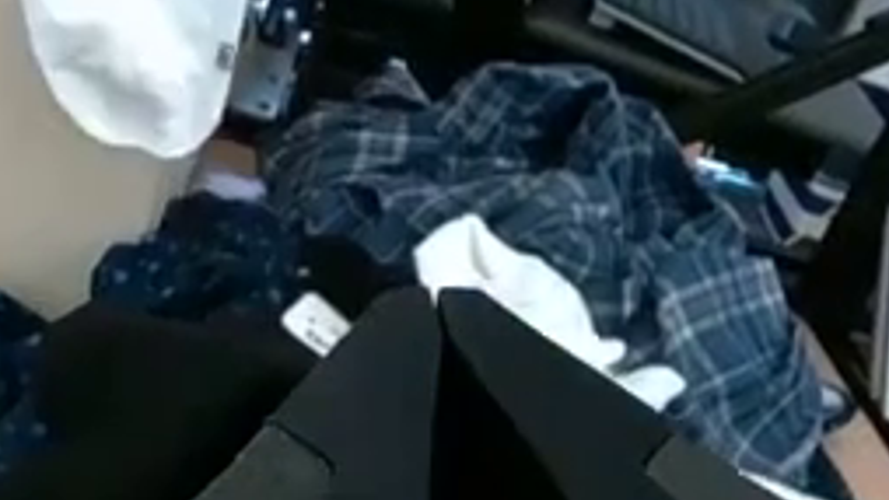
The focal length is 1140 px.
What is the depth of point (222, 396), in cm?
33.5
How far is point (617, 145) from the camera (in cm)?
64.1
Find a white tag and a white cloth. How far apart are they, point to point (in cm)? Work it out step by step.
White tag: at (309, 316), depth ≈ 39.9 cm
White cloth: at (467, 260), depth ≈ 52.7 cm
Offset across the image ≈ 7.4 cm
Depth offset = 52.7 - 39.9 = 12.8 cm
Total distance = √(offset across the image² + depth offset²) = √(7.4² + 12.8²) = 14.8 cm
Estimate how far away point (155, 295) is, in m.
0.429
